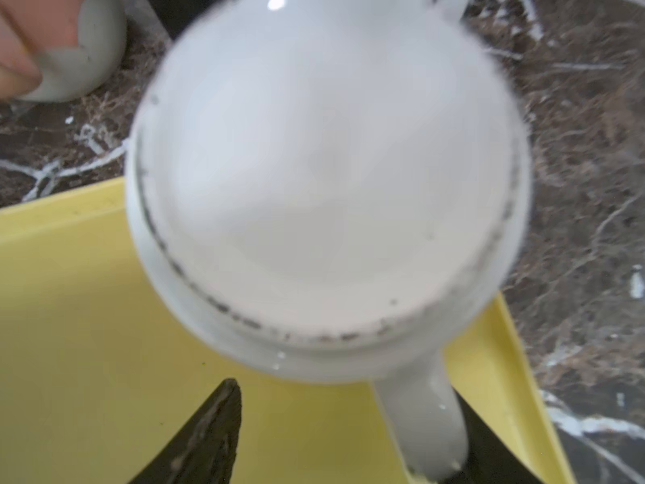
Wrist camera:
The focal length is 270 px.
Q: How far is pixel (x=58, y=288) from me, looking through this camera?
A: 13.0 cm
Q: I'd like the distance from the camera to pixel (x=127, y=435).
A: 11.5 cm
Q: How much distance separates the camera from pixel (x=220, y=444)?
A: 7.9 cm
